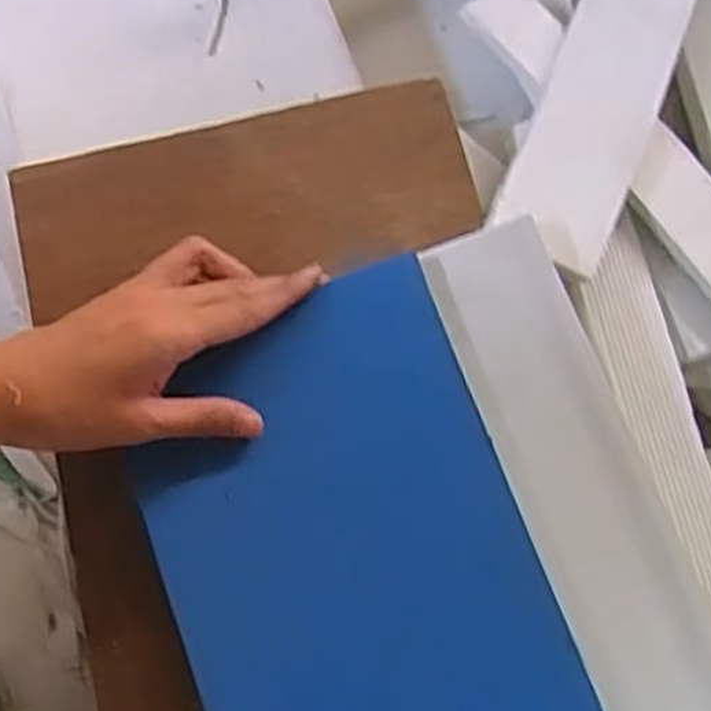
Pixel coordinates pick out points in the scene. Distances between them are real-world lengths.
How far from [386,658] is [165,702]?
0.095 metres

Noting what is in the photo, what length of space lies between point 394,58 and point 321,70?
89mm

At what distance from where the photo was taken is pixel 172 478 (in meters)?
0.403

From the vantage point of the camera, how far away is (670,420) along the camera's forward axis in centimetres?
46.9

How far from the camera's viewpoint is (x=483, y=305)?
43.7 centimetres

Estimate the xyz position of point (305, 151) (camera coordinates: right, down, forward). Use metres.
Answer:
(-0.025, -0.103, 0.465)

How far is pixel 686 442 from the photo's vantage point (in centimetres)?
47.1

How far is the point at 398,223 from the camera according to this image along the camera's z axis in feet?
1.518

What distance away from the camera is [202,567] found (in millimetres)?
403

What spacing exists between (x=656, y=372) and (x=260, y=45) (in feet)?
0.882

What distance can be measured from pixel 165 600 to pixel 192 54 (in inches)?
11.21

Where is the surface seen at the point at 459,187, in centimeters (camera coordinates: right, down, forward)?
(5.2, -8.4, 46.8)

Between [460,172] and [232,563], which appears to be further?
[460,172]

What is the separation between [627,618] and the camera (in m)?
0.418

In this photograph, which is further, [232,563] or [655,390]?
[655,390]

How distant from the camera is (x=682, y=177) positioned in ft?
1.644

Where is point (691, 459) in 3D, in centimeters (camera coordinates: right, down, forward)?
(16.3, 5.0, 47.1)

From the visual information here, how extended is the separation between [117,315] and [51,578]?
160 mm

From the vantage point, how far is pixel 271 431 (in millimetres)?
413

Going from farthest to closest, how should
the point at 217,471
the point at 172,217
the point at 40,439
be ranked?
the point at 172,217 > the point at 217,471 > the point at 40,439

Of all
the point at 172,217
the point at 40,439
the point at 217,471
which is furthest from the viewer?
the point at 172,217

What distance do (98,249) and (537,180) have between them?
0.726ft

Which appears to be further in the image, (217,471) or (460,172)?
(460,172)
